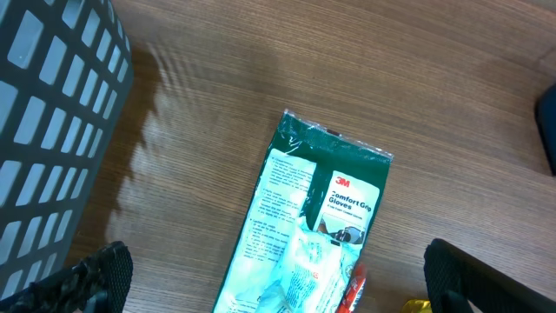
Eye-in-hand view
Prompt: How far do I need to slide sideways to line up with the green glove package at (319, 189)?
Response: 1.7 inches right

Prompt: Along the approach direction, how far must the gripper still advance to reach the green glove package?
Response: 7.2 inches

